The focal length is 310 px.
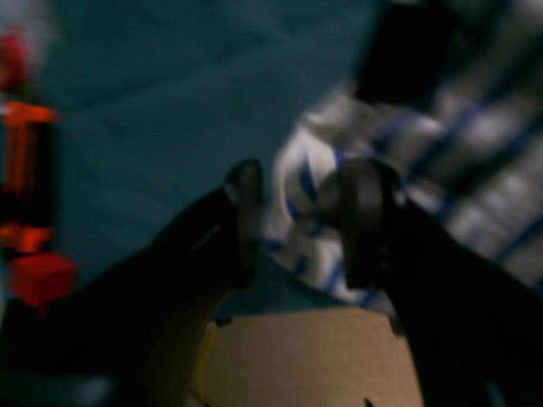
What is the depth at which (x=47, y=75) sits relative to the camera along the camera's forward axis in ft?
0.929

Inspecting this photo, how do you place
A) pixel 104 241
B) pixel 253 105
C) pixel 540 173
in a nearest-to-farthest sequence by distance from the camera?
pixel 540 173, pixel 253 105, pixel 104 241

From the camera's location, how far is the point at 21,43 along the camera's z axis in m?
0.292

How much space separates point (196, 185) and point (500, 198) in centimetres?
18.4

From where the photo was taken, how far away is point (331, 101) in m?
0.174

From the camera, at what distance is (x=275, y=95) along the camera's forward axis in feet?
0.630

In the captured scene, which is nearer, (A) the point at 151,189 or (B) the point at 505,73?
(B) the point at 505,73

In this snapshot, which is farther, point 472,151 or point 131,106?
point 131,106

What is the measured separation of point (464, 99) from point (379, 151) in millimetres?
48

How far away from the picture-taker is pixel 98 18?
0.830ft

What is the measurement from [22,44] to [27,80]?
0.099ft

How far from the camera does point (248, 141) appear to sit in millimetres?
202

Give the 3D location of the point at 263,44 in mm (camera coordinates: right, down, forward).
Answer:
(-4, -98, 193)

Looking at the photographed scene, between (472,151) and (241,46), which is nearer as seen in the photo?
(472,151)

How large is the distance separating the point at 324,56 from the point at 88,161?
0.207 m

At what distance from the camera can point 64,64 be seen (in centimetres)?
27.4

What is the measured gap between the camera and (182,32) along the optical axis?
0.220 meters

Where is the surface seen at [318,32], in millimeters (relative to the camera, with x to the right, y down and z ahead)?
(28, -99, 177)

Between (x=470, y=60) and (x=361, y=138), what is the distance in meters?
0.064

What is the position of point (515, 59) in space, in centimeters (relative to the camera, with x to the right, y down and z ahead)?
(11.3, -6.7, 12.9)

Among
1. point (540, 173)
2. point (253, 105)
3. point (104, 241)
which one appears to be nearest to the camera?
point (540, 173)

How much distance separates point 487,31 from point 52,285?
0.352 meters

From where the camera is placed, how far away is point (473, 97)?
5.54 inches
